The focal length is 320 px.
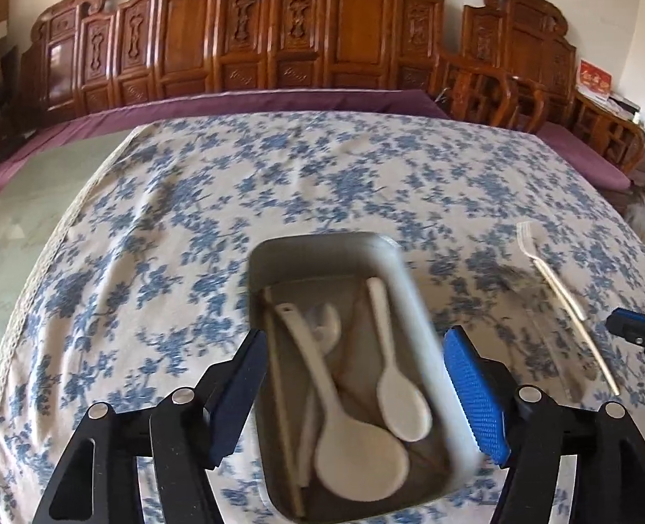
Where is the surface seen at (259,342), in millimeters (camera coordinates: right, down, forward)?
(-23, 28, 108)

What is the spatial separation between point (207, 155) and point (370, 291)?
1.170 feet

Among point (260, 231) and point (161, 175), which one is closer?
point (260, 231)

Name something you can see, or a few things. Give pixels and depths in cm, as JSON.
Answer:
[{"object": "white fork", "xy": [559, 293], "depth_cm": 28.8}, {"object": "grey tray", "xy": [307, 241], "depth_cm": 26.4}, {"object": "blue-flowered cloth", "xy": [307, 169], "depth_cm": 43.7}, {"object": "purple cushion", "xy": [255, 100], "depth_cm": 98.0}]

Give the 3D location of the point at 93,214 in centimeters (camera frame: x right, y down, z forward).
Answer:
(-32.9, -6.2, 36.2)

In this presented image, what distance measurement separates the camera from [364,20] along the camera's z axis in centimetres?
97.6

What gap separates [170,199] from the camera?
1.262ft

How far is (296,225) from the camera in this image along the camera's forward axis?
1.159 ft

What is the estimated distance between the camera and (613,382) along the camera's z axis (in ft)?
0.655

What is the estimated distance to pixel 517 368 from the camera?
0.230m

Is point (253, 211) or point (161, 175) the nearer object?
point (253, 211)

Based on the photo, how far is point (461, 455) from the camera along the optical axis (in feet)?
0.568

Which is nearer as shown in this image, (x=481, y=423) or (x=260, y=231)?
(x=481, y=423)

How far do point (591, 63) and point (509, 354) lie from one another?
1.898m

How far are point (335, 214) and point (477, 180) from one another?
25.7cm

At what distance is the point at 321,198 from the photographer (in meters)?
0.390

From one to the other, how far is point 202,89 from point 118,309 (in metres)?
1.144

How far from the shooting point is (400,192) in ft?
1.341
